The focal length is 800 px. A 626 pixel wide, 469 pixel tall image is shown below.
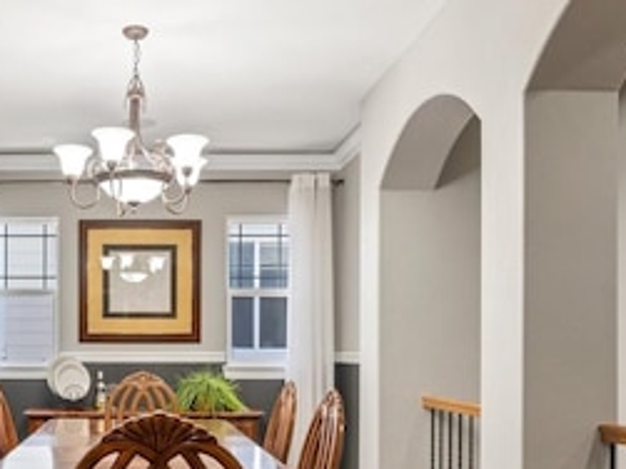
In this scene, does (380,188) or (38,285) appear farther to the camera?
(38,285)

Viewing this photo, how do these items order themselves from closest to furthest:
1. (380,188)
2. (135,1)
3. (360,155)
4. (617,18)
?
(617,18) < (135,1) < (380,188) < (360,155)

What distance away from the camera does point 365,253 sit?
15.9 feet

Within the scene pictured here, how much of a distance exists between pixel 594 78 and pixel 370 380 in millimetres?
2177

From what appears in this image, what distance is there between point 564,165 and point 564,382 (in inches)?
28.6

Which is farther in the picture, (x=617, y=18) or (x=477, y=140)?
(x=477, y=140)

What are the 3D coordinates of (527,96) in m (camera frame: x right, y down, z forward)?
(0.68, -0.44, 3.03)

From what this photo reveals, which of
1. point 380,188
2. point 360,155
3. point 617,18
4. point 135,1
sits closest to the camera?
point 617,18

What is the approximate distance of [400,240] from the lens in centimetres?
466

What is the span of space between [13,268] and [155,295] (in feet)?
3.71

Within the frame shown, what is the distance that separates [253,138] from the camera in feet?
18.9

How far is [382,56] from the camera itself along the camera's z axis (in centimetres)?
432

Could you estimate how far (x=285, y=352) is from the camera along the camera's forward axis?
20.1ft

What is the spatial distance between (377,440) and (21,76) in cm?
276

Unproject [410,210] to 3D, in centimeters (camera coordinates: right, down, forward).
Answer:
(49, -11, 468)

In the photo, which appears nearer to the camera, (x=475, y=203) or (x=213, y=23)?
(x=213, y=23)

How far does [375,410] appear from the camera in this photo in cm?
456

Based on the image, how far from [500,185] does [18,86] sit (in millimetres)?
2648

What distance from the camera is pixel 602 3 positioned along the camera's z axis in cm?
280

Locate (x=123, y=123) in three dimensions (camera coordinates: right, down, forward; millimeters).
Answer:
(-1233, -722, 5226)

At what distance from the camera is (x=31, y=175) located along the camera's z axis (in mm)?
5895

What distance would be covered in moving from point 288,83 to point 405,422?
1.96 m

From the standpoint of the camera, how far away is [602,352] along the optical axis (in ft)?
9.67
